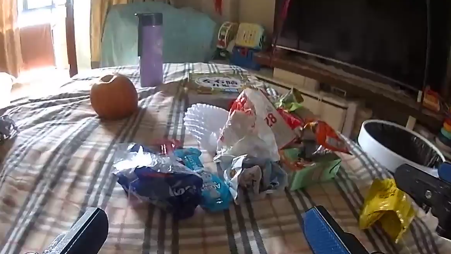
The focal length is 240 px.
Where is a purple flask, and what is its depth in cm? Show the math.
Pixel: (150, 23)
Endpoints: (137, 50), (162, 49)
Span in pixels = sqrt((162 - 137)^2 + (50 - 49)^2) = 25 px
Real span ≈ 6.0 cm
Distance from the camera = focal length * real span / span in pixels = 240 * 6.0 / 25 = 57.6 cm
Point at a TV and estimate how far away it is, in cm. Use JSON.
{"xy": [381, 21], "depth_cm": 95.7}
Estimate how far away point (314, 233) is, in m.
0.10
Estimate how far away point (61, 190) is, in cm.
24.3
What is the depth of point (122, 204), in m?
0.24
